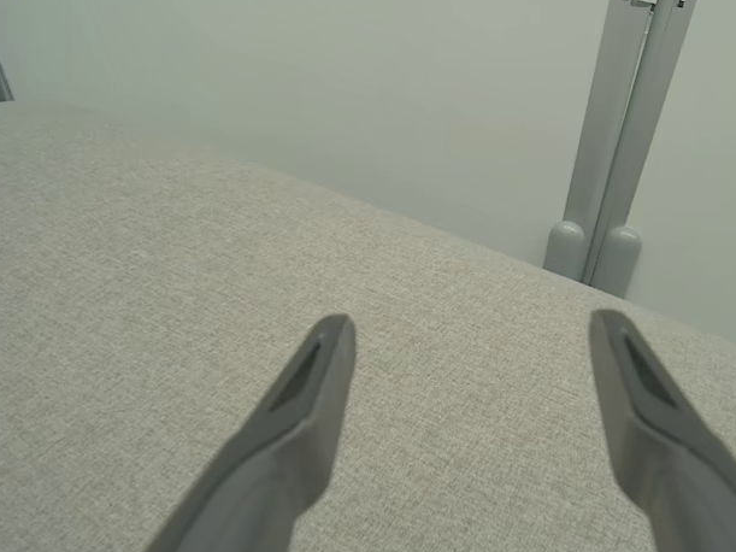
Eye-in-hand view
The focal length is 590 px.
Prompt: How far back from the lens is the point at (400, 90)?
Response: About 66.0 centimeters.

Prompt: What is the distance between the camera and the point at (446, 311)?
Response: About 31.6 centimeters.

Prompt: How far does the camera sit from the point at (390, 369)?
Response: I'd say 27.8 centimeters.

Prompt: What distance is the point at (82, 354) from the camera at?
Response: Its depth is about 28.9 centimeters.

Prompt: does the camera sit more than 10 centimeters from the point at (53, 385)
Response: yes

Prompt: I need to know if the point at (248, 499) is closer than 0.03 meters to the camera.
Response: no

